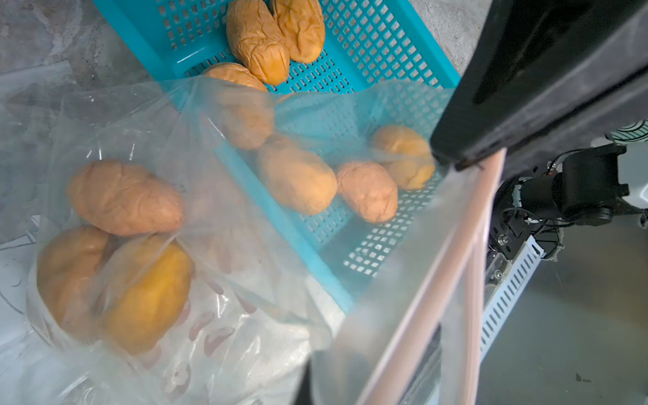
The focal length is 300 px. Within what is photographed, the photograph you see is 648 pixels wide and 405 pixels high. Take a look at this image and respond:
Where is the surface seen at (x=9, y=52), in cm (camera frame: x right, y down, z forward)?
(-29.8, -13.4, 28.7)

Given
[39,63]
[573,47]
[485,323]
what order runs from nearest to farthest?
[573,47] → [39,63] → [485,323]

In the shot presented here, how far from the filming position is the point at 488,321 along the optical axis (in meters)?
0.429

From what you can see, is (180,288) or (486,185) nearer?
(486,185)

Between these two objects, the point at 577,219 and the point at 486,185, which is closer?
the point at 486,185

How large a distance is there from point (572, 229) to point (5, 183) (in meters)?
0.774

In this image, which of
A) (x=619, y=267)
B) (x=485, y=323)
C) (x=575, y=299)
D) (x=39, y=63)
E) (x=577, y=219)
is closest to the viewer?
(x=39, y=63)

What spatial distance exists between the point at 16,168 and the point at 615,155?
629mm

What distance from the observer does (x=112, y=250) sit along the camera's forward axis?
0.842 ft

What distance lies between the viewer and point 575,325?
0.490m

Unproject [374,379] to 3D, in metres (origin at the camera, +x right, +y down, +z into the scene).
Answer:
(0.012, 0.037, 0.068)

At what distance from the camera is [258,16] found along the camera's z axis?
1.041 ft

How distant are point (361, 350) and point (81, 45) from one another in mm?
392

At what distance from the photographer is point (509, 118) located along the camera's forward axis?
72mm

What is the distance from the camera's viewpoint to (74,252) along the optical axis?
24.6 centimetres

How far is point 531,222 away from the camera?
1.499 feet

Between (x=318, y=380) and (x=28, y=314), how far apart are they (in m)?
0.309

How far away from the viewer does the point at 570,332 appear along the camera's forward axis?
1.589ft

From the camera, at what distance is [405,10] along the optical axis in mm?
320

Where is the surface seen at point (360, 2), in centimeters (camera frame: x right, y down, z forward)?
(4.3, -22.2, 34.3)

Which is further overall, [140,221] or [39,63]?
[39,63]

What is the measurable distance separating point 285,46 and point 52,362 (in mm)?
358

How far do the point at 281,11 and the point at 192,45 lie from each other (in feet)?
0.353
